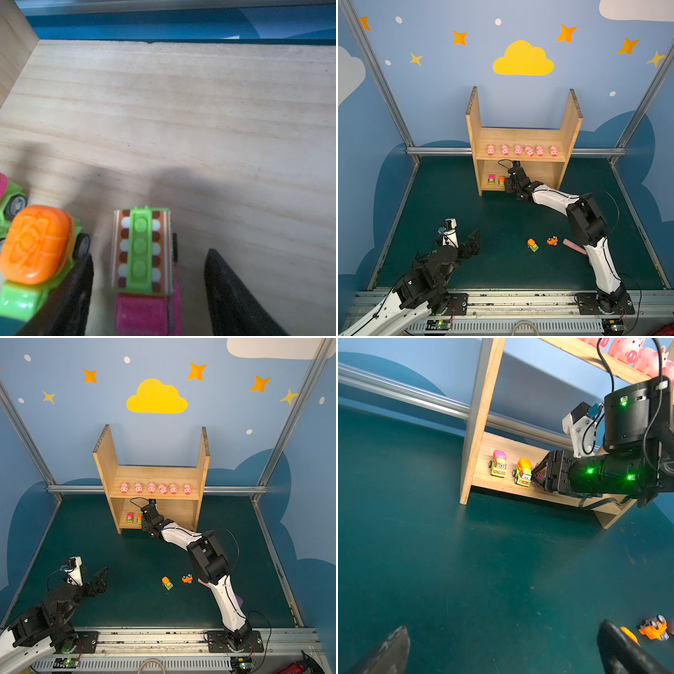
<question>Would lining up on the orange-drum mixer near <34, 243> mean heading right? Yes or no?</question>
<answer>no</answer>
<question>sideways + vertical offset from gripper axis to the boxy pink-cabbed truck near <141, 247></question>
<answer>left: 0 mm / up: 23 mm</answer>
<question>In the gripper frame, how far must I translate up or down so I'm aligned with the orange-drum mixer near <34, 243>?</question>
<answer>up: 21 mm</answer>
